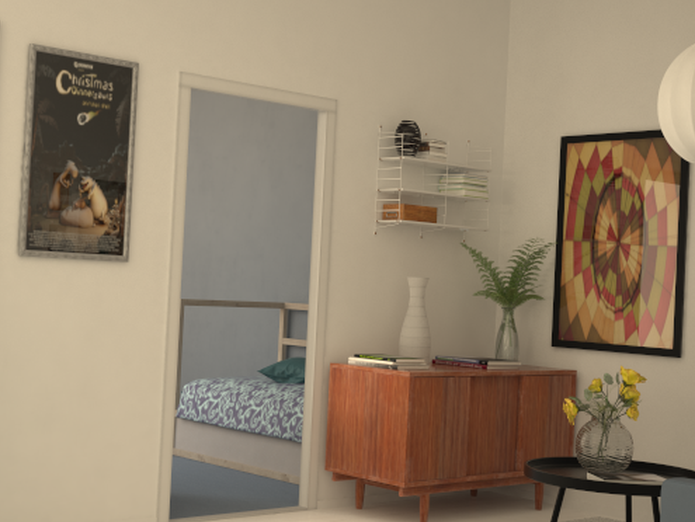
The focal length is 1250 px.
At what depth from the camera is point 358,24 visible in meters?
6.29

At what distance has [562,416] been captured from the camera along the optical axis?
654cm

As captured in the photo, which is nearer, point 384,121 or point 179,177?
point 179,177

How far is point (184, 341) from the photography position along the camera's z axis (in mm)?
9229

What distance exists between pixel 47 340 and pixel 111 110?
3.34ft

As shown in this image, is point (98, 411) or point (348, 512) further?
point (348, 512)

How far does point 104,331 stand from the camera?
209 inches

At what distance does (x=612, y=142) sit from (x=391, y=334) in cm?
152

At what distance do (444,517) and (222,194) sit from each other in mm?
3603

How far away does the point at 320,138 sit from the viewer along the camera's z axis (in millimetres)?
6168

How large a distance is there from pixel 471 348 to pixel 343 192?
128 centimetres

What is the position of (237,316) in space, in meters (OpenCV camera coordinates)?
(-0.78, 0.39, 8.78)

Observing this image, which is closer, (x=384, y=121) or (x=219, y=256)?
(x=384, y=121)

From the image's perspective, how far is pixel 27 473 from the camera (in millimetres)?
5064

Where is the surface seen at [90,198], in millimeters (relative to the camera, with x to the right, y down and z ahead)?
(-1087, -265, 5225)

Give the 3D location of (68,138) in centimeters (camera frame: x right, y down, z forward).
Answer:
(-117, -51, 515)

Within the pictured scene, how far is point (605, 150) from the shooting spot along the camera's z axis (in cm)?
656

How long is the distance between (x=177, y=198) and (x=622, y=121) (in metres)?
2.43

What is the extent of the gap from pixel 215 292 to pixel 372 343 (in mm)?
2804

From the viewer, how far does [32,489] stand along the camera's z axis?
200 inches

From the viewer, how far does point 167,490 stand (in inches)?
218

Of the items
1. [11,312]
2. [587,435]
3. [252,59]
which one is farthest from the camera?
[252,59]

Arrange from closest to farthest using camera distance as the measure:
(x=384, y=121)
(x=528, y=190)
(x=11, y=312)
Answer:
(x=11, y=312), (x=384, y=121), (x=528, y=190)
